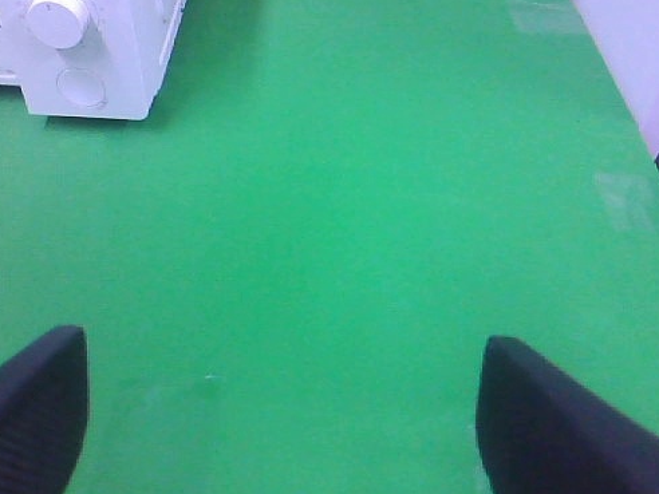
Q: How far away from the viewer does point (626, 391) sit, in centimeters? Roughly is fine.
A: 41 centimeters
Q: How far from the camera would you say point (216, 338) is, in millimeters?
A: 407 millimeters
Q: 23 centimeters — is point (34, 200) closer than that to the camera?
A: Nope
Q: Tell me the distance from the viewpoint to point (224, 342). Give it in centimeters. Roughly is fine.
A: 41 centimeters
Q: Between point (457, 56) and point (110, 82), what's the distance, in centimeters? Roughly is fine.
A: 31 centimeters
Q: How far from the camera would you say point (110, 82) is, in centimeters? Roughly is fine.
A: 47 centimeters
